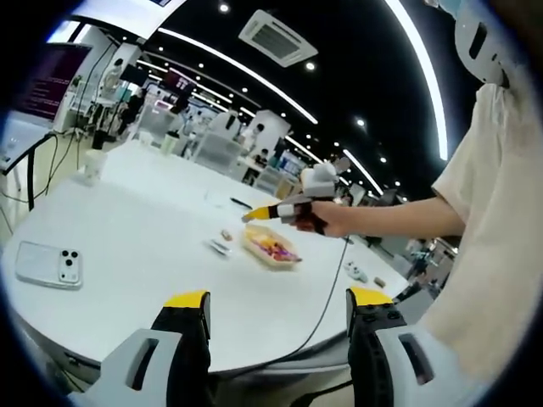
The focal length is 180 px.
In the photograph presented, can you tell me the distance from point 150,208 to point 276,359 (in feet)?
1.504

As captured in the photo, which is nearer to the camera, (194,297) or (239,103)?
(194,297)

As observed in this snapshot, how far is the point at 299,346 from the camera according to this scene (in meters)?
0.264

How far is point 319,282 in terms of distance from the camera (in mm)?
550

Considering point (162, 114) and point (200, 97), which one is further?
point (200, 97)

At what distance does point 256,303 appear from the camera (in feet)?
1.089

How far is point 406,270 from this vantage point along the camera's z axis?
377.1 centimetres

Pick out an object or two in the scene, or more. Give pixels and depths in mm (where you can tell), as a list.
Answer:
- tray (270, 251)
- round white table (127, 246): 251 mm

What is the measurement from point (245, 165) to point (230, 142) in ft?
4.561

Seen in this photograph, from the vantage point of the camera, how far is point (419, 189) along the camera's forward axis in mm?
3949

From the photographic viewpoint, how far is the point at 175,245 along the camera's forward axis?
34.9 centimetres

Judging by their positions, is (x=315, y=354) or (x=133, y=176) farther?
(x=133, y=176)

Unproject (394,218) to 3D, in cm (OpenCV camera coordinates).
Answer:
(22.9, 2.1, 28.8)

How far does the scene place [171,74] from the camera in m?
1.780

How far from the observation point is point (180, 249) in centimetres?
34.8

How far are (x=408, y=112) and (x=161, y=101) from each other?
398.5 centimetres

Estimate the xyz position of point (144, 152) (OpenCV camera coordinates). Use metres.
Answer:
(-0.697, -0.295, 0.745)

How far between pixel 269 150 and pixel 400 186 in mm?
4113
